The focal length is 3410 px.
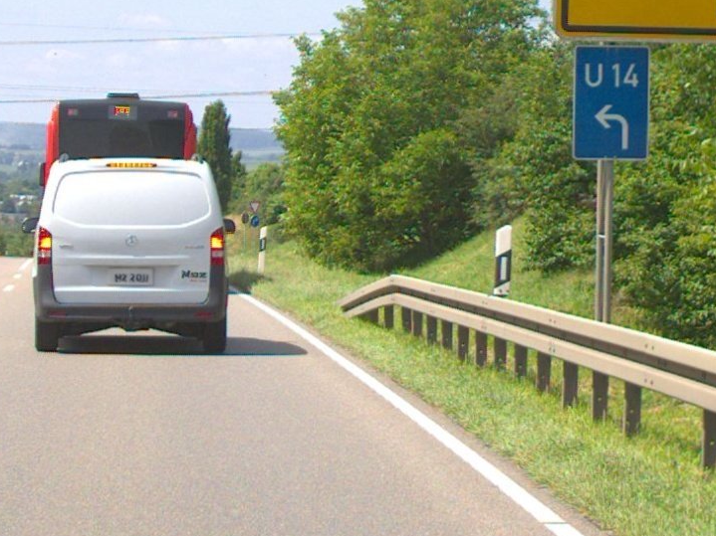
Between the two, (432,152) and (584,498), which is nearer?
(584,498)

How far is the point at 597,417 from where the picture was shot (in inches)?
834

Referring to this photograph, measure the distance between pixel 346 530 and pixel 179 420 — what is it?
7.22 m

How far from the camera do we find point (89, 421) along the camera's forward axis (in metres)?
22.3

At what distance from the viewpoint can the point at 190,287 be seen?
104ft

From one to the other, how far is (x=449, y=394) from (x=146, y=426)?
3892mm

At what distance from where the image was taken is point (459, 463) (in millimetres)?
19109

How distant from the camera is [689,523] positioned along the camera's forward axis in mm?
14765

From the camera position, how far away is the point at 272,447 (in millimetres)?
20131

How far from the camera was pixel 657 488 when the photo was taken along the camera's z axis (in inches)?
630

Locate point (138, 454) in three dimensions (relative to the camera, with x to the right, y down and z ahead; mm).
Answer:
(-1253, 1069, 19538)

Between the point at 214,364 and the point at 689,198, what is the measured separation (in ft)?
39.9

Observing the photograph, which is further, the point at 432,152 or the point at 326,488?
the point at 432,152

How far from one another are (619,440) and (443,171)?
201 feet

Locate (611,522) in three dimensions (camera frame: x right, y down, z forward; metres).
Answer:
(1.17, 1.17, 15.89)

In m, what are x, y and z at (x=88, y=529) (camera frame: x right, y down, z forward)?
(-1.20, 1.16, 15.19)

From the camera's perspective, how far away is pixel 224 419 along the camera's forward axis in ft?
73.8

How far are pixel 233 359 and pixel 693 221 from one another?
10.9 metres

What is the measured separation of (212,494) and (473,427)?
16.1ft

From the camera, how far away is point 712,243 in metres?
39.1
